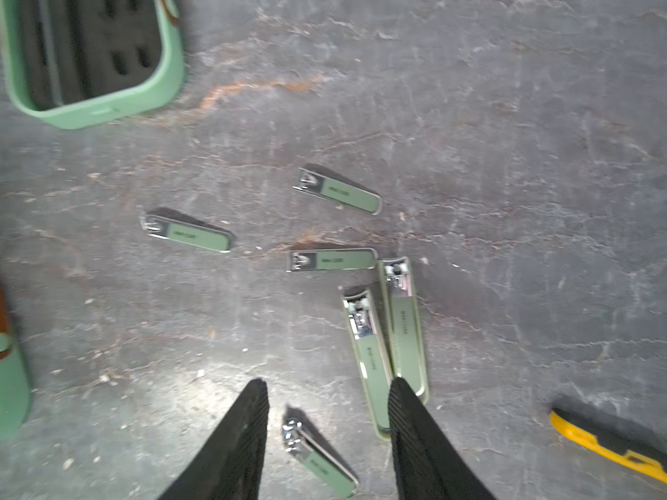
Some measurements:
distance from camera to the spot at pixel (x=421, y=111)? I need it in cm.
Approx. 19.1 cm.
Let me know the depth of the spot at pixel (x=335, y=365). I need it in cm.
Approx. 18.3 cm.
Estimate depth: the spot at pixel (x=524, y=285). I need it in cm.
Approx. 18.3 cm.
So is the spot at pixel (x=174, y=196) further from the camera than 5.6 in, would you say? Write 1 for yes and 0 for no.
1
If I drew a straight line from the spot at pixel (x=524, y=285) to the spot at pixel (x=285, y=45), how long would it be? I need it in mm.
Approx. 222 mm.
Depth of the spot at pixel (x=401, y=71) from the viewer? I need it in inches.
Approx. 7.6 in.
